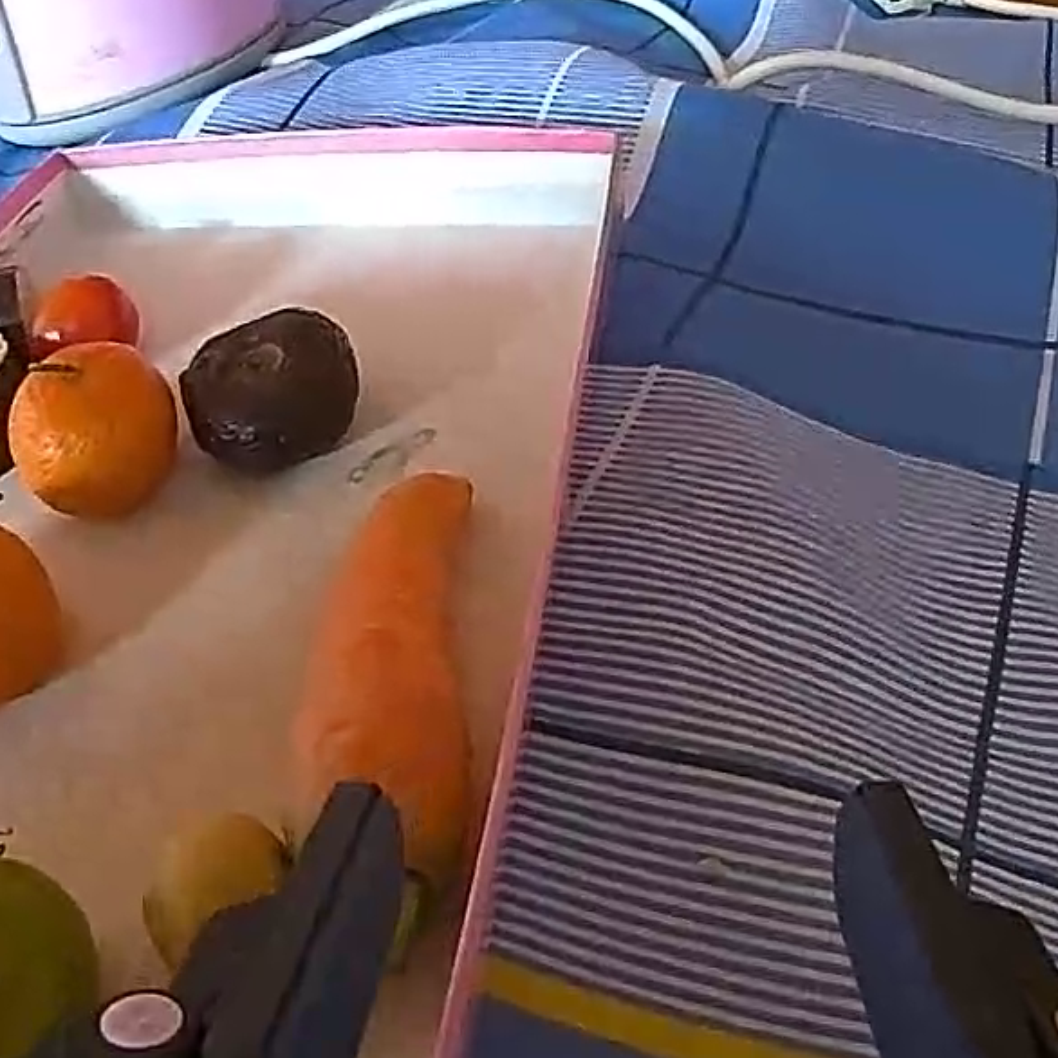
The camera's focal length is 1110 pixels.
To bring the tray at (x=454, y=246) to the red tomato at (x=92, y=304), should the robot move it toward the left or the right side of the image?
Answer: left
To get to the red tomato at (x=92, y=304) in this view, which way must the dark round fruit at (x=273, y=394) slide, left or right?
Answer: left
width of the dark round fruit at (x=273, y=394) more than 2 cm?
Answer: yes
